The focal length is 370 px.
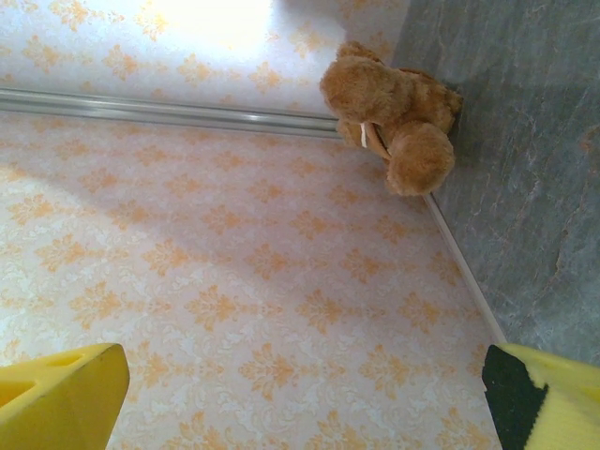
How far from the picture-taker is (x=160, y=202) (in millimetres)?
520

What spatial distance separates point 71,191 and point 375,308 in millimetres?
440

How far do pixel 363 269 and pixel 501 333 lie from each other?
0.174 metres

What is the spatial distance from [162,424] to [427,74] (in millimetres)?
464

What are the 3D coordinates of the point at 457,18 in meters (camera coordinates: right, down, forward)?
(0.199, -0.255, 0.448)

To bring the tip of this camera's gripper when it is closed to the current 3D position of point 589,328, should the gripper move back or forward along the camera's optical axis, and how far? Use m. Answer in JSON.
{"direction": "forward", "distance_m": 0.169}

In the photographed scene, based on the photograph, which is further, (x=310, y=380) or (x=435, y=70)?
(x=435, y=70)

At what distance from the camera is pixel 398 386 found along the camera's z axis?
0.376 metres

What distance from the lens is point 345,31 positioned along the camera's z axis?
0.614 meters

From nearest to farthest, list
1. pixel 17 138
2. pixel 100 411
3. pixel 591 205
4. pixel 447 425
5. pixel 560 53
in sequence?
pixel 100 411
pixel 591 205
pixel 560 53
pixel 447 425
pixel 17 138

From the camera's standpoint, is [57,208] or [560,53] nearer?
[560,53]

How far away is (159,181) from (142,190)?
3.2 centimetres

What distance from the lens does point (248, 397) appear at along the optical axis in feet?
1.143

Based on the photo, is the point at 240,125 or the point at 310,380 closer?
the point at 310,380

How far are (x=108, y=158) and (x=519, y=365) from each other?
61.9cm

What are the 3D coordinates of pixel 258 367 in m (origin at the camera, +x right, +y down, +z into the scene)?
(-0.037, 0.143, 0.370)

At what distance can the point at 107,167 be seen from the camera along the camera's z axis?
560 millimetres

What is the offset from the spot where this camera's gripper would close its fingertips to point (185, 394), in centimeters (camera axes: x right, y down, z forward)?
(-10.4, 12.2, 24.8)

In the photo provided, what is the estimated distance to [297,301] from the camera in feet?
1.425

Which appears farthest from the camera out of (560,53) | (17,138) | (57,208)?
(17,138)

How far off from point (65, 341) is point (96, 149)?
34.2 cm

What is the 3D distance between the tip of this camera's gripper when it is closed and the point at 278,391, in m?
0.291

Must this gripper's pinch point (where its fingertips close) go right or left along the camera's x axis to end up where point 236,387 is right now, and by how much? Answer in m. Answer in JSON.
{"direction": "left", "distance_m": 0.058}

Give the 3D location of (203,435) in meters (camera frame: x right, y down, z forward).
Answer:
(-0.080, 0.183, 0.320)

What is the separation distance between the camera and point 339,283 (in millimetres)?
462

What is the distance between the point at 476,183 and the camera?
397 millimetres

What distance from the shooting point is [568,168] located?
0.285m
